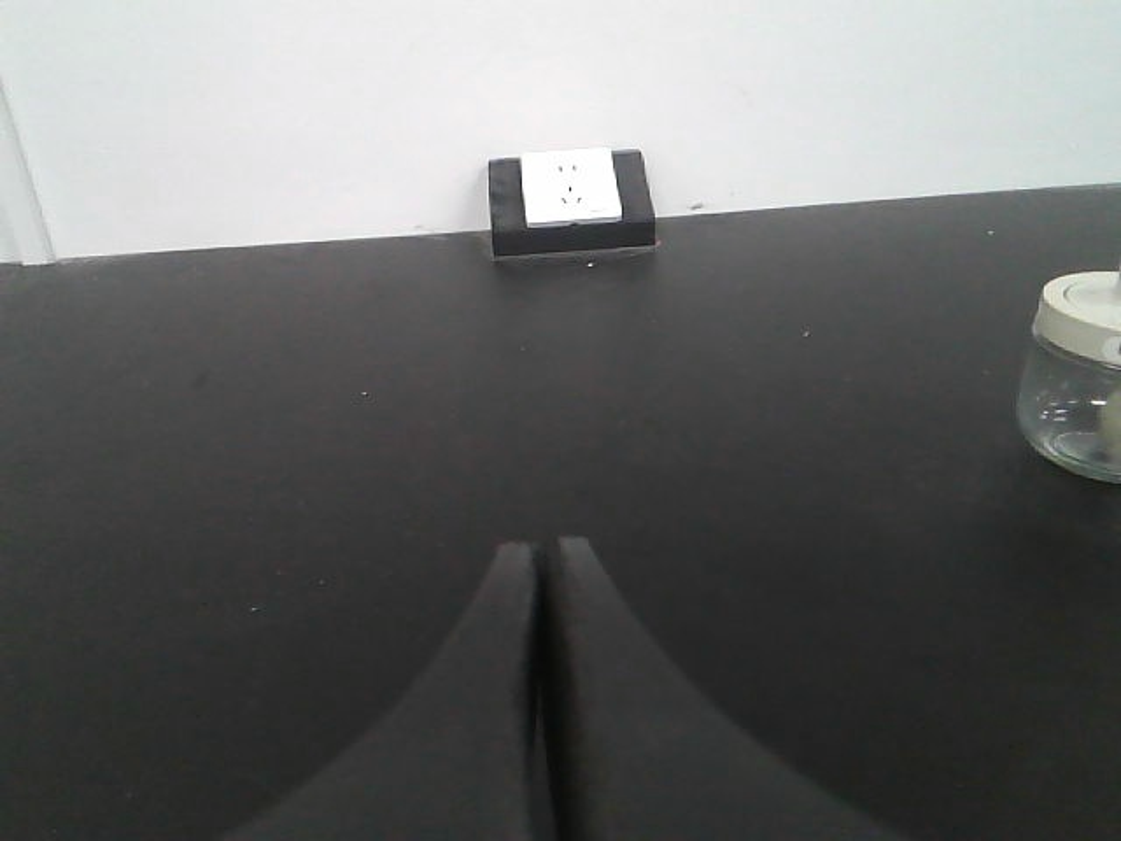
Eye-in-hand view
Which has the larger distance to the camera, the jar at (1069, 407) or the wall socket at (570, 188)? Tell me briefly. The wall socket is farther.
how far away is the jar at (1069, 407) from the wall socket at (570, 188)
A rough figure will do. Tell me briefly. Just about 475 millimetres.
What gripper opening do I need for the wall socket at (570, 188)? A rough figure will do. Tell me briefly. 85 millimetres
